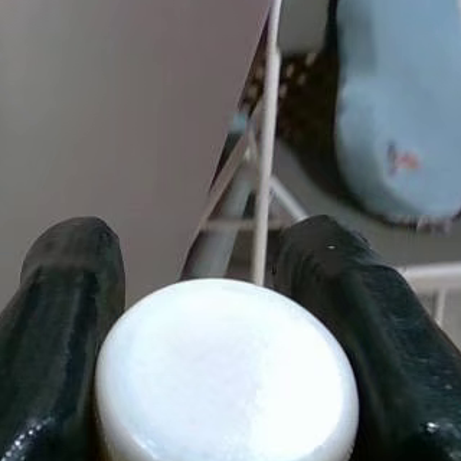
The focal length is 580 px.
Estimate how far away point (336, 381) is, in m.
0.06
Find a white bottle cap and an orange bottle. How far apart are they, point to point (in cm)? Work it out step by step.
White bottle cap: pixel (225, 392), depth ≈ 6.2 cm
Orange bottle: pixel (218, 447), depth ≈ 5.8 cm
Difference in the image plane ≈ 0.4 cm
Depth difference = 6.2 − 5.8 = 0.4 cm
Distance = √(difference in the image plane² + depth difference²) = √(0.4² + 0.4²) = 0.6 cm
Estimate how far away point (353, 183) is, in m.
0.88
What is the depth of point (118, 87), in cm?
39.4
